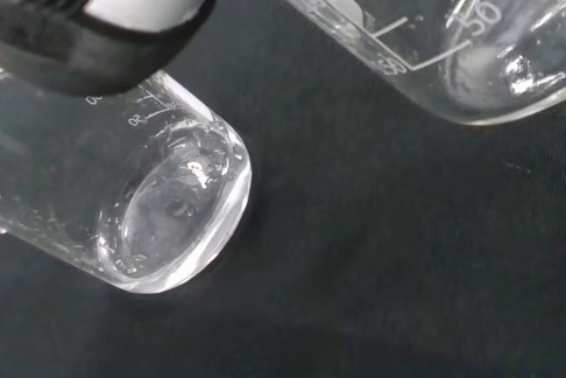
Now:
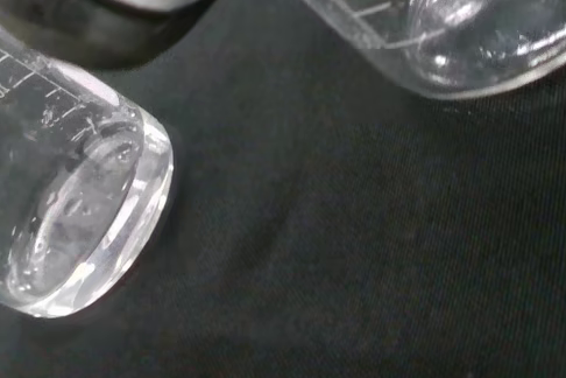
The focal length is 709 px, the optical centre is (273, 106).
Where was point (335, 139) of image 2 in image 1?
[408, 171]
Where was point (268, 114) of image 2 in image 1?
[341, 138]
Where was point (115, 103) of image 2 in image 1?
[203, 111]
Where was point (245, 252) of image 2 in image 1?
[329, 258]
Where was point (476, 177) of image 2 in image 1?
[537, 222]
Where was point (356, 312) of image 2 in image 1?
[436, 319]
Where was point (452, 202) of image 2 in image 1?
[516, 240]
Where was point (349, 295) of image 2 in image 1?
[429, 306]
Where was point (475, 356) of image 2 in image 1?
[538, 363]
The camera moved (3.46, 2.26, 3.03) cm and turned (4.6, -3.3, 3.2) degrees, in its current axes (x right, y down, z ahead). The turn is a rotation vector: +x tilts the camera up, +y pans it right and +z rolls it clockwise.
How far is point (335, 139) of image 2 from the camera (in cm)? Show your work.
In image 1: (408, 171)
Lens distortion: small
With the camera's turn undone = (408, 171) rotated by (-4.6, 3.3, -3.2) degrees = (458, 221)
Shift in x = 458 − 335 = 123 px
Pixels from centre = 458 − 273 = 185 px
Depth = (focal length × move right − pixels from centre × move ahead) ÷ shift = (709 × 3.46 − 185 × 3.03) ÷ 123 = (2453.14 − 560.55) ÷ 123 = 1892.59 ÷ 123 = 15.4 cm
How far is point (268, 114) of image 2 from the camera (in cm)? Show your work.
In image 1: (341, 138)
Lens distortion: small
With the camera's turn undone = (341, 138) rotated by (-4.6, 3.3, -3.2) degrees = (386, 191)
Shift in x = 386 − 268 = 118 px
Pixels from centre = 386 − 273 = 113 px
Depth = (focal length × move right − pixels from centre × move ahead) ÷ shift = (709 × 3.46 − 113 × 3.03) ÷ 118 = (2453.14 − 342.39) ÷ 118 = 2110.75 ÷ 118 = 17.9 cm
